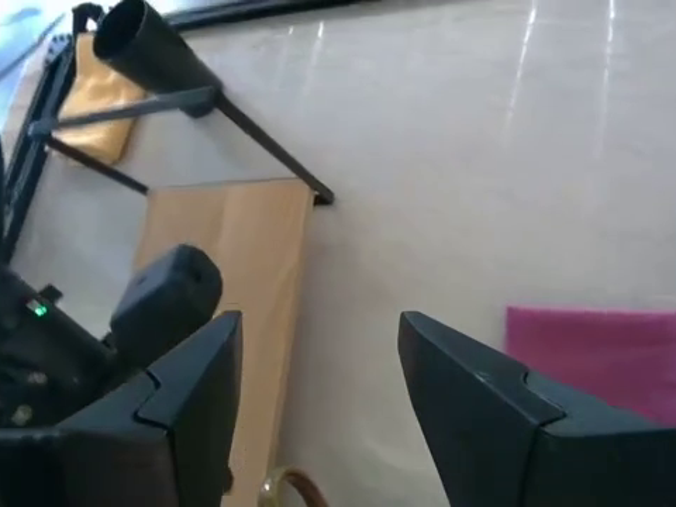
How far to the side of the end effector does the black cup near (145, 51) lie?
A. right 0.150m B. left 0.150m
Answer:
B
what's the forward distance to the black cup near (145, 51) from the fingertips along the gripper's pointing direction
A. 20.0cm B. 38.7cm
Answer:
B
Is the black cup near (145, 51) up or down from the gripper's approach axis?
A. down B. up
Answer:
B
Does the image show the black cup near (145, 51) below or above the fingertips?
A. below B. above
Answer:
B
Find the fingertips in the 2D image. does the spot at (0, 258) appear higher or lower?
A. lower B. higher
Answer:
B
